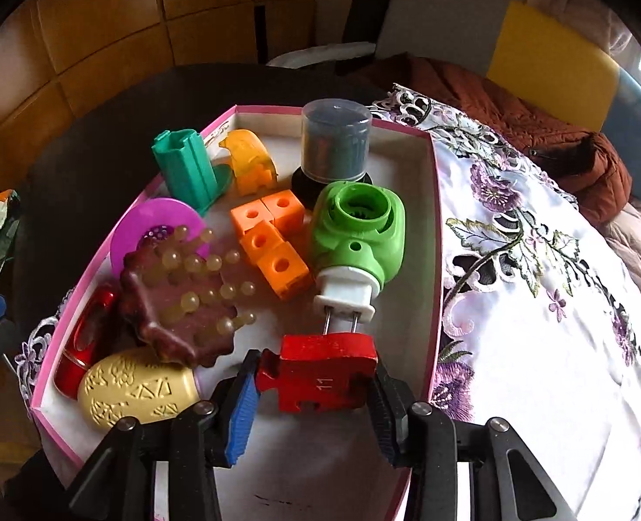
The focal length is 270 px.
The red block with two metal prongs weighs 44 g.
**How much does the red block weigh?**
The red block weighs 44 g.

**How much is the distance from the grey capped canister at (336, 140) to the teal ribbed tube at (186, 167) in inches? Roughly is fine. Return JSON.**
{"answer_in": 4}

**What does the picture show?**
A black gripper reaches over a shallow pink-rimmed box of small colourful objects, beside a white cloth with purple flowers.

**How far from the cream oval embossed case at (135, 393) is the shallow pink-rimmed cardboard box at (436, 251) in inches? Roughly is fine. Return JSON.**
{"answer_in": 6}

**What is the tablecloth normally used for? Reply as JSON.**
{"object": "tablecloth", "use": "covering and protecting a table"}

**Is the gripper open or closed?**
The gripper is partly open, with its jaws around the red block.

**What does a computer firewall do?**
Filters network traffic

